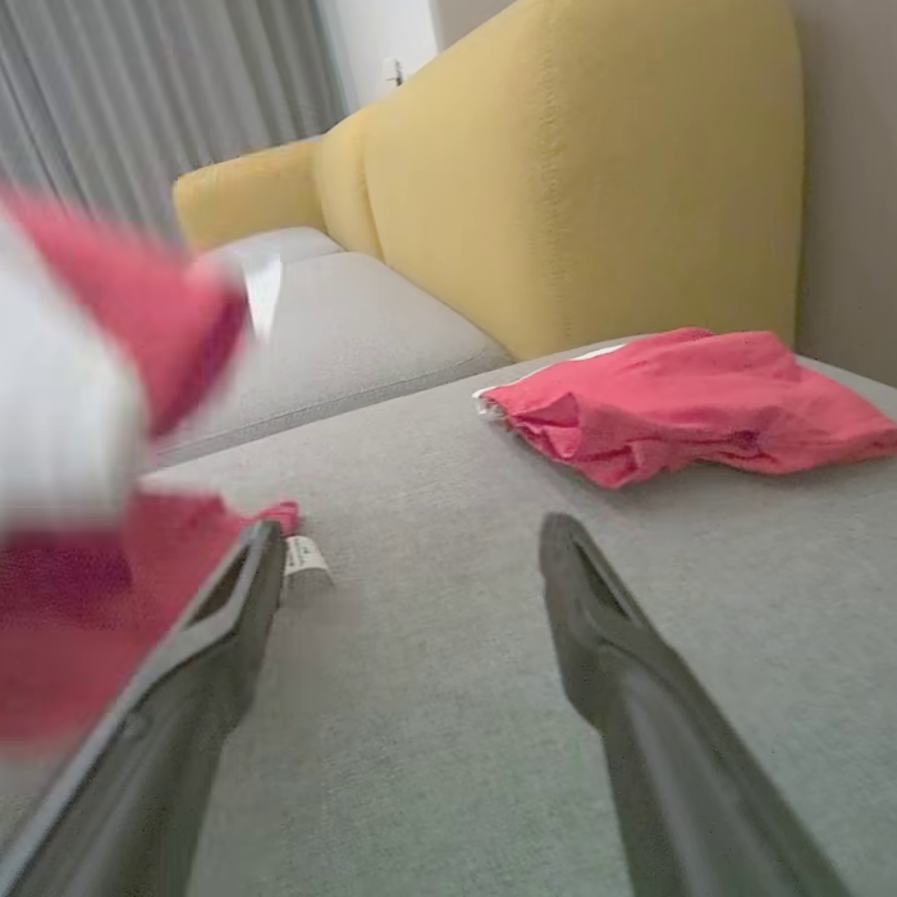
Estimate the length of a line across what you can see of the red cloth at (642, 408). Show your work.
Physical span ≈ 18.1 cm
Endpoints: (496, 420), (853, 392)
Apparent span = sqrt((853 - 496)^2 + (420 - 392)^2) = 358 px
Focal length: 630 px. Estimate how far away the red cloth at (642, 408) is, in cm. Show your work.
Distance = focal length * physical span / apparent span = 630 * 18.1 / 358 = 31.9 cm
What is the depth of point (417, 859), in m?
0.197
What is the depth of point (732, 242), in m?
0.659
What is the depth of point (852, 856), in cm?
17.3
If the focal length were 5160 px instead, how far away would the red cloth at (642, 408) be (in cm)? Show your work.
Distance = focal length * physical span / apparent span = 5160 * 18.1 / 358 = 260.9 cm
